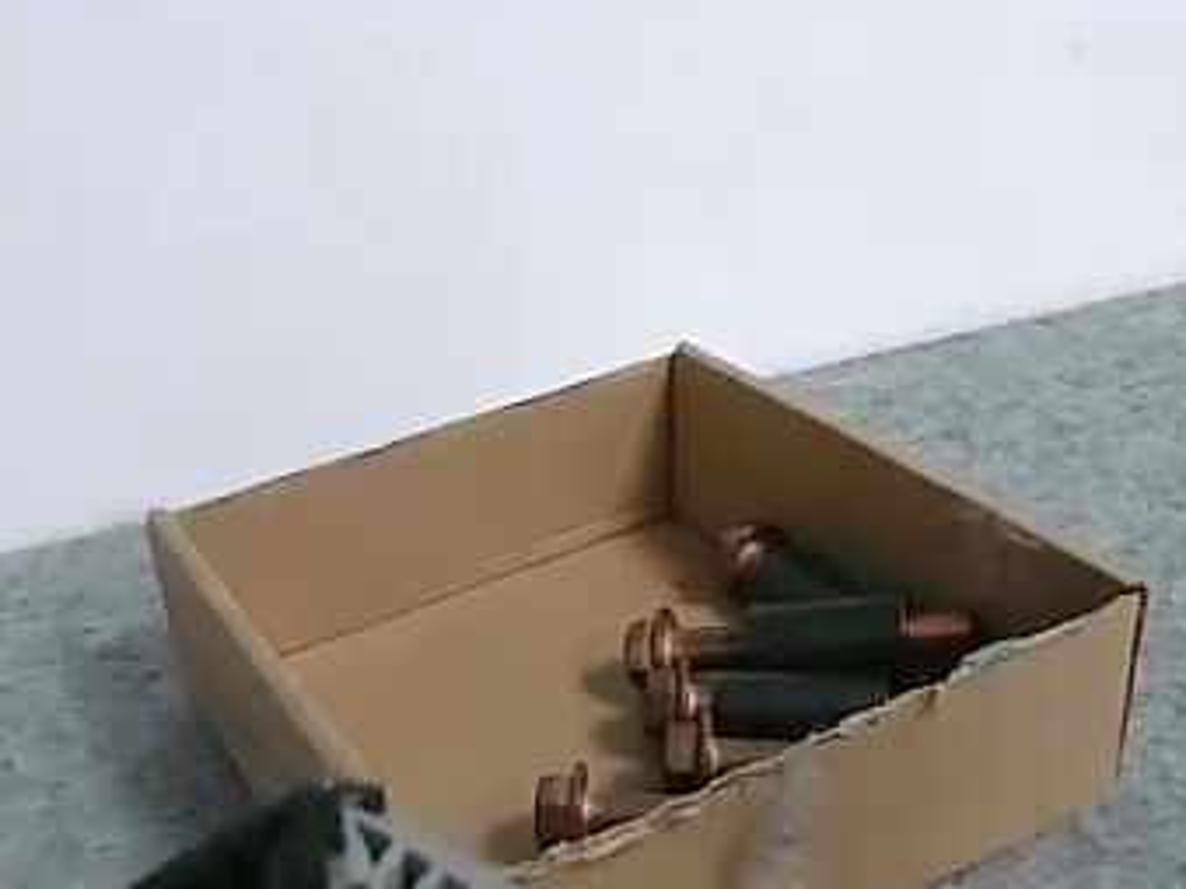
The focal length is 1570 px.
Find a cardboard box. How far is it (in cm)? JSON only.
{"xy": [400, 614], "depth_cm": 40.6}
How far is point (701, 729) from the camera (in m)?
0.323
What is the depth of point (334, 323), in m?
0.469
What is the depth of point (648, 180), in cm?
47.4
